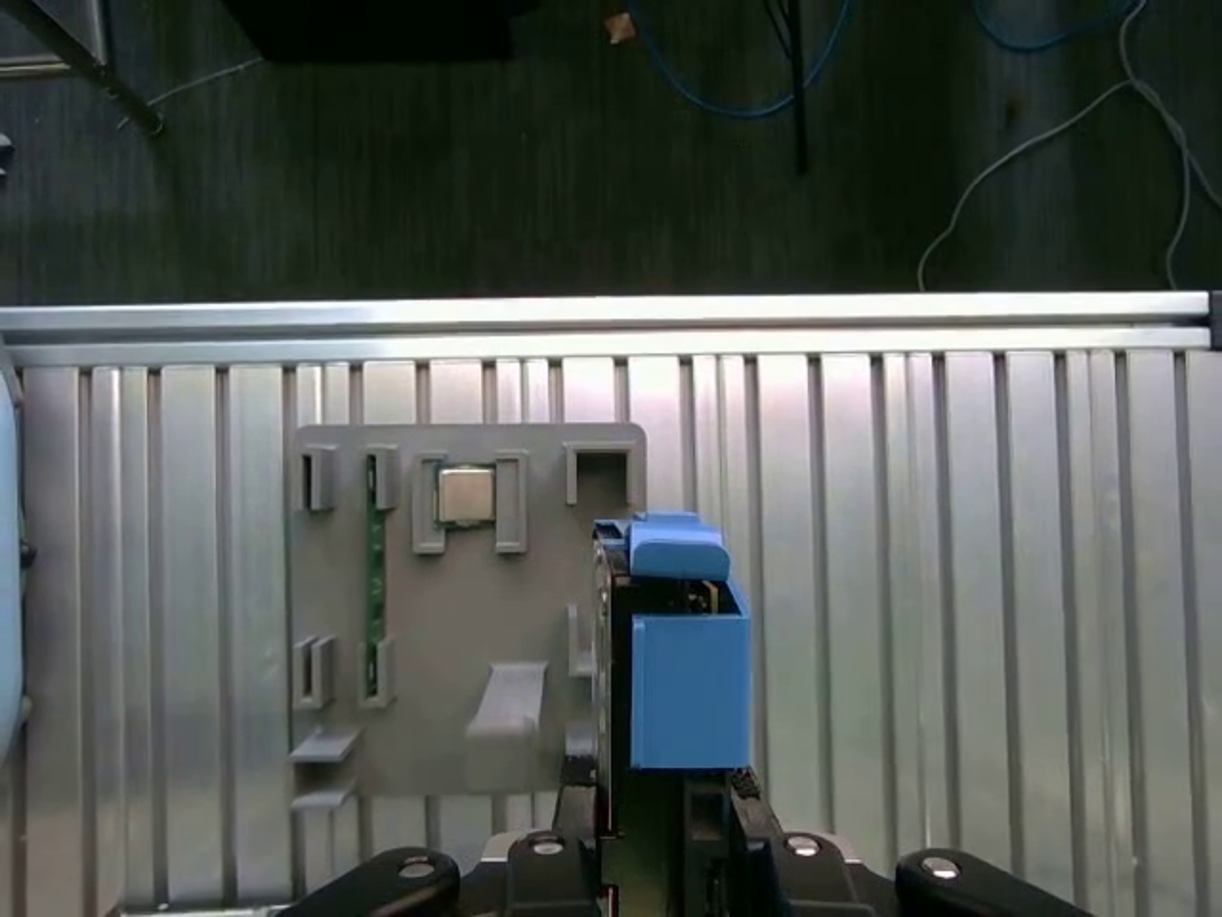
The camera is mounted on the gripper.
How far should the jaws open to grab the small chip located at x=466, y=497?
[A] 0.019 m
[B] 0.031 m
[B] 0.031 m
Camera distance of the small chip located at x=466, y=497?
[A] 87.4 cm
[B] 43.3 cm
[B] 43.3 cm
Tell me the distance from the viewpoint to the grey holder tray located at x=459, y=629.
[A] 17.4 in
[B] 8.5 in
[A] 17.4 in
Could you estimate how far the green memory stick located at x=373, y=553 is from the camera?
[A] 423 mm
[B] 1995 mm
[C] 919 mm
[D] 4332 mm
[A] 423 mm
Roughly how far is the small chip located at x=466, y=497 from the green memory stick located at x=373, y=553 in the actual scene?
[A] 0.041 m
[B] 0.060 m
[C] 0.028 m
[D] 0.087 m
[B] 0.060 m
